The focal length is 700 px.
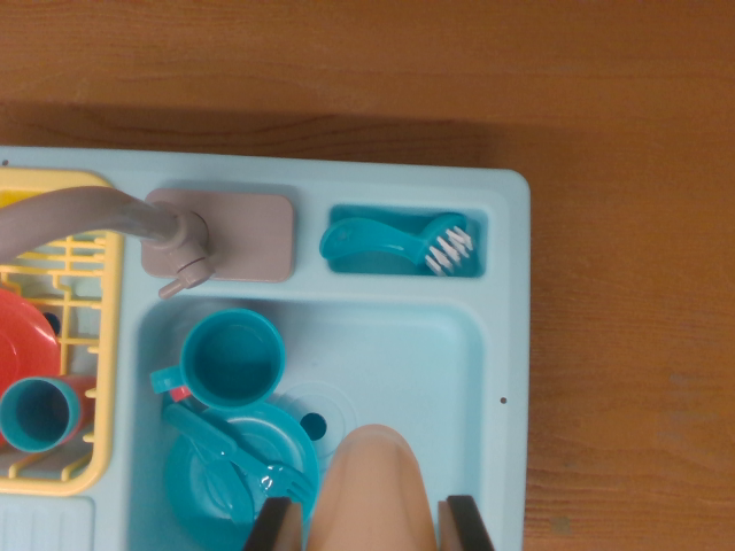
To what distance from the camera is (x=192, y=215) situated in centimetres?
37.3

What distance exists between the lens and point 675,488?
50.0cm

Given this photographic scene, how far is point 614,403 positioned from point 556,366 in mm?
48

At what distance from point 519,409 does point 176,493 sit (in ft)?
0.741

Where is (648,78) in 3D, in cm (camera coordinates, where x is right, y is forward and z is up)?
(19.7, 50.5, 14.6)

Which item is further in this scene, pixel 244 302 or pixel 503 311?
pixel 244 302

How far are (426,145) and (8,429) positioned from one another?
321 millimetres

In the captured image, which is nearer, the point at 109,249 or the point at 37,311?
the point at 109,249

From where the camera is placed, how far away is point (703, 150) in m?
0.504

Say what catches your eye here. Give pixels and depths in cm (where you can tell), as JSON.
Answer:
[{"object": "grey faucet", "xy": [115, 218], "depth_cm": 28.2}, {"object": "brush", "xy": [396, 245], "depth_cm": 41.5}, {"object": "yellow rack", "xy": [98, 343]}, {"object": "teal plate", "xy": [195, 482], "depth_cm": 45.5}, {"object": "teal cup", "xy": [233, 358], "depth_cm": 44.2}, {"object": "light blue sink", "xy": [505, 343], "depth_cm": 40.3}]

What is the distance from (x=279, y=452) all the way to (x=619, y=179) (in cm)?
30.4

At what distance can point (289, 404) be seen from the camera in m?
0.466

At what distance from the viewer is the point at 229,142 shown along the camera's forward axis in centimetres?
50.5

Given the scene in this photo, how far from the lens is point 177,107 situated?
0.506 meters

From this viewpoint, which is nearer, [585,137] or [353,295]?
[353,295]

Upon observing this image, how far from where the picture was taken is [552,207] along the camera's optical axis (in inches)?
19.83

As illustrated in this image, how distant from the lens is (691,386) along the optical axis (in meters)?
0.501

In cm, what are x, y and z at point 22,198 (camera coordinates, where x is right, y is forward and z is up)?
(-20.4, 41.3, 5.0)
